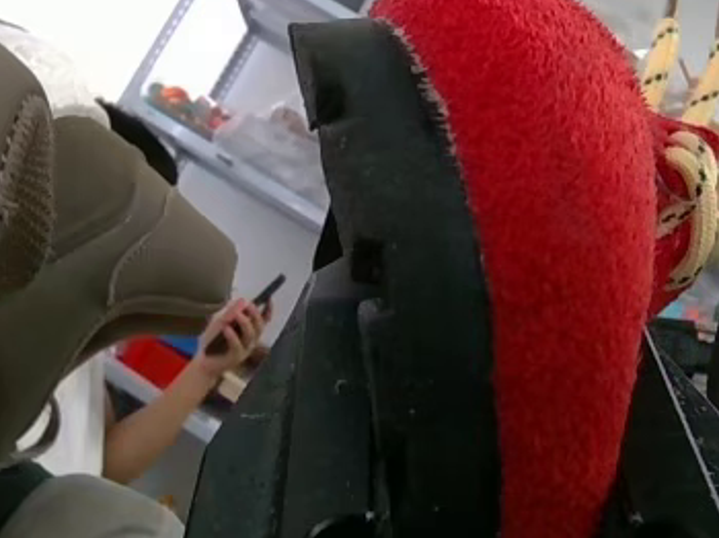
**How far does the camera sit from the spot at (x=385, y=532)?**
2.5 inches

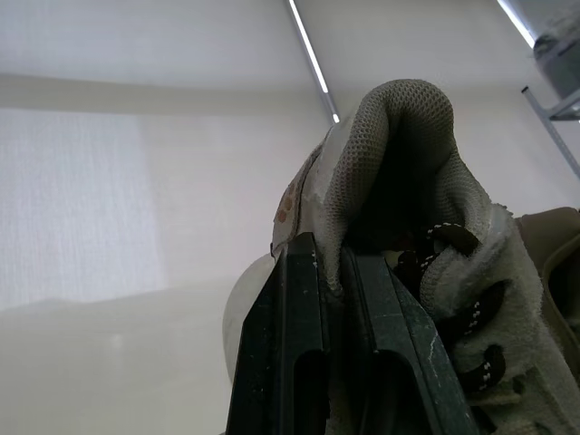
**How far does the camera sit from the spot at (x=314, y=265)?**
3.0 inches

